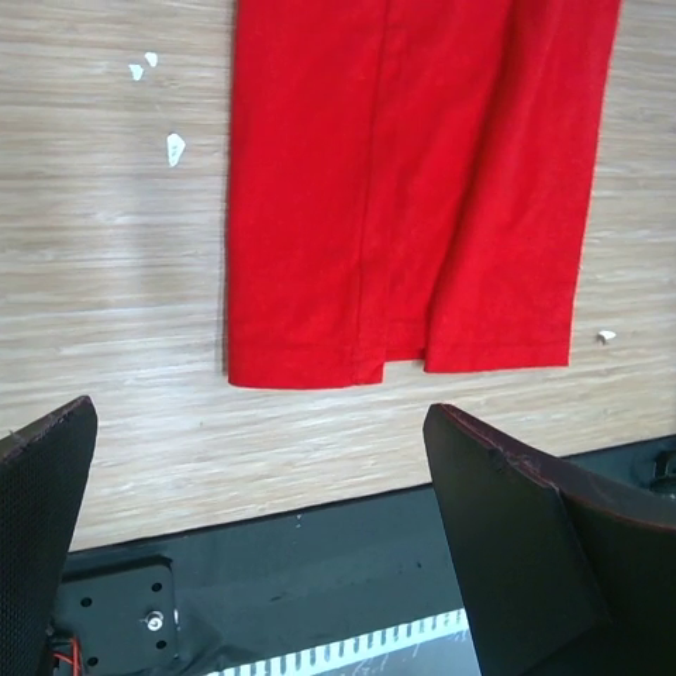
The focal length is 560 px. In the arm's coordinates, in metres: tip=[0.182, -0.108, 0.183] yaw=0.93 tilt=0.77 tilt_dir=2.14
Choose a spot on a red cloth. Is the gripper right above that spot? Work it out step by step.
Red cloth: pixel (414, 137)
Spot straight below the gripper: (168, 325)
Offset right in the picture: about 0.148 m
Offset up in the picture: about 0.108 m
Picture right, in the arm's axes = (cos(yaw), sin(yaw)) = (cos(0.93), sin(0.93)) = (0.598, 0.802)
Picture up, in the arm's axes = (-sin(yaw), cos(yaw)) = (-0.802, 0.598)
Move = offset right * picture right + offset up * picture up = 0.148 * (0.598, 0.802) + 0.108 * (-0.802, 0.598) = (0.002, 0.183) m
Goal = tip + move = (0.182, -0.108) + (0.002, 0.183) = (0.184, 0.075) m
Distance to move = sqrt(0.002^2 + 0.183^2) = 0.183 m
Lined up (within 0.02 m)? 0.183 >= 0.02, so no
